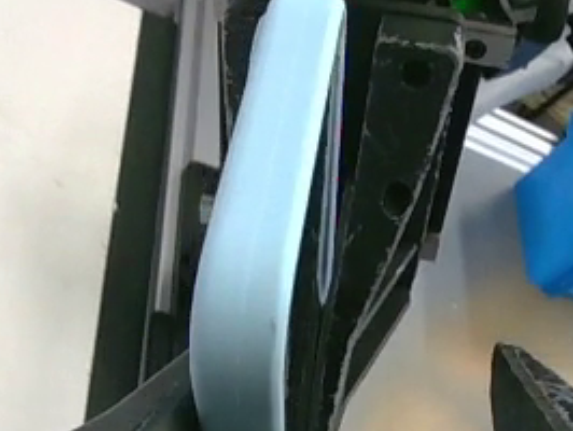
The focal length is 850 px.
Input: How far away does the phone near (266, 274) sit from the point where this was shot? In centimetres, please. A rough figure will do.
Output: Its depth is about 11 cm.
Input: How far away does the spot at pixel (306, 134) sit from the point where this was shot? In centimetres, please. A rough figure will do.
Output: The camera is 12 cm from the spot at pixel (306, 134).
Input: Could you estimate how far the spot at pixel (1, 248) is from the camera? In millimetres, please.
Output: That's 560 mm.
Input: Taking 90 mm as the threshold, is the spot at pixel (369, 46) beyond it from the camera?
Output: yes
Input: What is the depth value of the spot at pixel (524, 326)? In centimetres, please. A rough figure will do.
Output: Estimated at 79 cm.
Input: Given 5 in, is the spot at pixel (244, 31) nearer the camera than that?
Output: no
